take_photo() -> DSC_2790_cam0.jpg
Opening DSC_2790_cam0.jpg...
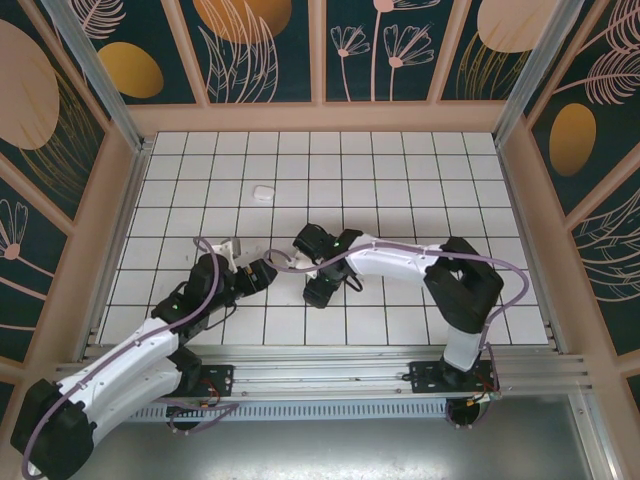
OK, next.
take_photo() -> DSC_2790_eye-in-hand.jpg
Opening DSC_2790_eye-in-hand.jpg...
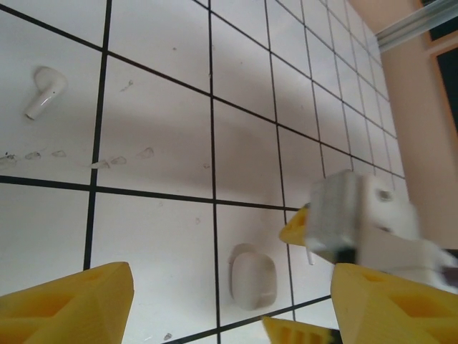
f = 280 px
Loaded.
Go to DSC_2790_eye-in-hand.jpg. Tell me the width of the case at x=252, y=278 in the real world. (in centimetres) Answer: 4.0 centimetres.
